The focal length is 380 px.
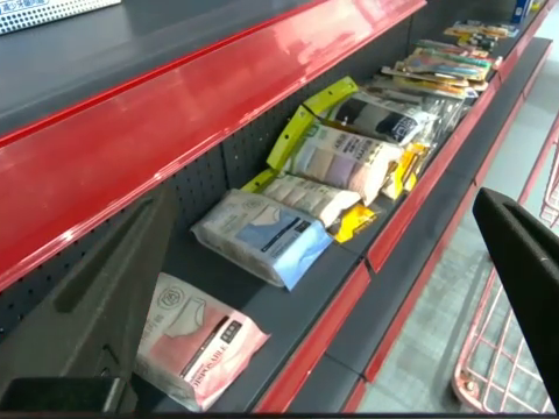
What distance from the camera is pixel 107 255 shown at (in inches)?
3.80

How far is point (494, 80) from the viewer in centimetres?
109.5

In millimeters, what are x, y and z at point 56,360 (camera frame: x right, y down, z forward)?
(-40, 27, 70)

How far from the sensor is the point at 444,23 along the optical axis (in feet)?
4.619

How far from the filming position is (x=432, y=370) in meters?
1.005

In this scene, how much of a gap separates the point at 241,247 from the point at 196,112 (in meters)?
0.433

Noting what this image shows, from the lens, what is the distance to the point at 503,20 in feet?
4.663

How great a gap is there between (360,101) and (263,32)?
63.7 cm

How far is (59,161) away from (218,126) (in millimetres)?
72

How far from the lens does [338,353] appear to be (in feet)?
3.045

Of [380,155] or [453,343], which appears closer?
[380,155]

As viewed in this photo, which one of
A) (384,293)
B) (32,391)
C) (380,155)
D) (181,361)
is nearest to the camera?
(32,391)

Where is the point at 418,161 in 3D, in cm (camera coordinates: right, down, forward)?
(27.5, -9.5, 74.7)

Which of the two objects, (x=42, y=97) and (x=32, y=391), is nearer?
(x=32, y=391)

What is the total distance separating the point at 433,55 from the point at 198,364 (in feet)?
3.671

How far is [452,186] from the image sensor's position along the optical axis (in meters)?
1.356

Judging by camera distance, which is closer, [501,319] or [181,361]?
[181,361]

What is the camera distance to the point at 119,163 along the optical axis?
6.20 inches

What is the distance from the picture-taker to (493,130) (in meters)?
1.576

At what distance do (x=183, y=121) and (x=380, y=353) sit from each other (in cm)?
89.7

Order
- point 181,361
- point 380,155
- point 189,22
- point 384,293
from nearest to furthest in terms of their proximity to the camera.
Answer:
point 189,22, point 181,361, point 380,155, point 384,293

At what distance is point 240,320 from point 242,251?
4.96 inches

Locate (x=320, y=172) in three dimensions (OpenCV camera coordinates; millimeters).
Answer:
(81, -71, 744)
